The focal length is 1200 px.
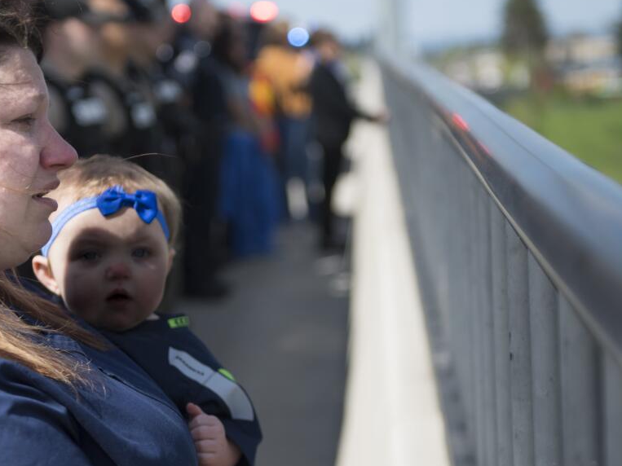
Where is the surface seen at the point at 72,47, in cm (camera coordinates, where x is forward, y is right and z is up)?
(568, -113, 88)

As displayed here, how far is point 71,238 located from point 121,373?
466mm

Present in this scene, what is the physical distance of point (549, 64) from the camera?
35.4 metres

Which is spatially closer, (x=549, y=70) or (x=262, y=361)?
(x=262, y=361)

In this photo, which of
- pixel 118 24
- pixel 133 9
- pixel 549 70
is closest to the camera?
pixel 118 24

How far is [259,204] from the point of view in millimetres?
10409

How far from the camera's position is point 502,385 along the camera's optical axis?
2.08m

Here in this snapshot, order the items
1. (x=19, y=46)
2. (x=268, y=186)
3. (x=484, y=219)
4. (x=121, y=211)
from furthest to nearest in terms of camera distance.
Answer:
(x=268, y=186) → (x=484, y=219) → (x=121, y=211) → (x=19, y=46)

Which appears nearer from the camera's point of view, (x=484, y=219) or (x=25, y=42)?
(x=25, y=42)

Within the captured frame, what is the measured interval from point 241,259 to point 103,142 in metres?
5.34

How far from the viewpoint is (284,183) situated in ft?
42.5

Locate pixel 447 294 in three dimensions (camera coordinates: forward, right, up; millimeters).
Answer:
(3602, 409, -184)

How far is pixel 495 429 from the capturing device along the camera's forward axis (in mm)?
2269

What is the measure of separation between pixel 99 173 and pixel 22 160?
0.53 m

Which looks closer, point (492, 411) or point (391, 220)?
point (492, 411)

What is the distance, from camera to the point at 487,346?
241cm

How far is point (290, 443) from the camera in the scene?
5408 mm

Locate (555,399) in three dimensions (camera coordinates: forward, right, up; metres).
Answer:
(1.46, 0.30, -0.20)

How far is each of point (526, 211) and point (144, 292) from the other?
884mm

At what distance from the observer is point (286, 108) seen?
12.5 m

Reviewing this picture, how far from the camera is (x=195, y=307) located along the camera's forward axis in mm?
8289

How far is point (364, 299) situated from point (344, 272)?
3.91 metres

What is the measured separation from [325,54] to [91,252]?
8.97 metres
